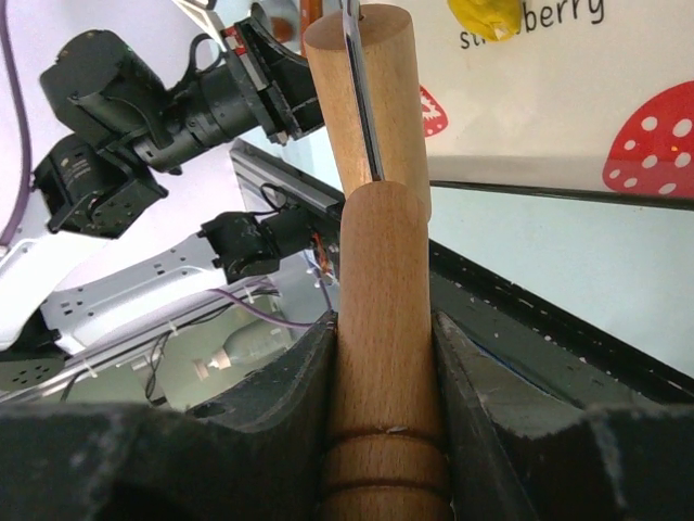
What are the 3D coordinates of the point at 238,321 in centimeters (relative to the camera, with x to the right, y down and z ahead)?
(-23.5, 13.4, 104.2)

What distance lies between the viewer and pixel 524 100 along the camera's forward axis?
0.292m

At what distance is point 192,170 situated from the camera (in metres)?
0.893

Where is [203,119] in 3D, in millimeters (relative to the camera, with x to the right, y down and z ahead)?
(-117, -115, 394)

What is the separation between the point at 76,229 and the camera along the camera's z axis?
0.413m

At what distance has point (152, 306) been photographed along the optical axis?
0.581m

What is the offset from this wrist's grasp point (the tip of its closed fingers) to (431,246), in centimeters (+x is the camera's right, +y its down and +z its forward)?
(7.5, -3.2, 32.7)

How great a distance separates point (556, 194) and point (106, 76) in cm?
31.4

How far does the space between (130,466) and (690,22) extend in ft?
0.873

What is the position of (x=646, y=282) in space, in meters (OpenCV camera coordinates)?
(0.182, 0.013, 0.267)

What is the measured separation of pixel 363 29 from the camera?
0.164 metres

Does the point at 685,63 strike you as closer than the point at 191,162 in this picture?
Yes

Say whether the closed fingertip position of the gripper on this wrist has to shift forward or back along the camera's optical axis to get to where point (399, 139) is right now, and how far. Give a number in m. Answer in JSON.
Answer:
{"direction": "forward", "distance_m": 0.034}

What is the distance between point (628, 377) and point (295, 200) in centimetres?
50.3

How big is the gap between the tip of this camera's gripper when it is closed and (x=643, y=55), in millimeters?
195

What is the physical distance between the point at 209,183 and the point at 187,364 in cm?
38.4

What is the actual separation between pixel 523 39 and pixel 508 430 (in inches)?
11.10

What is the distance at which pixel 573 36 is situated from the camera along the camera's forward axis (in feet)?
0.811

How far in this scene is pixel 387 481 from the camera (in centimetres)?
9.3

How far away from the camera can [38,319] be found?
20.80 inches

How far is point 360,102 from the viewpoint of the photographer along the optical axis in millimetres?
154

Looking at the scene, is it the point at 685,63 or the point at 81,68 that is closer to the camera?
the point at 685,63

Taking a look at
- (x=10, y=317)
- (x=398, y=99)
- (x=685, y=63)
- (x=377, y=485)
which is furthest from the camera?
(x=10, y=317)

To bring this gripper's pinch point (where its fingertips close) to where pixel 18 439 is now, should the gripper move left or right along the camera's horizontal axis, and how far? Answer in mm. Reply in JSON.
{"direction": "left", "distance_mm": 36}

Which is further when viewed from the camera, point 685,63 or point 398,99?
point 685,63

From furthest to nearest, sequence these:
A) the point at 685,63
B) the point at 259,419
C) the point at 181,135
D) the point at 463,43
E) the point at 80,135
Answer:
the point at 181,135
the point at 80,135
the point at 463,43
the point at 685,63
the point at 259,419
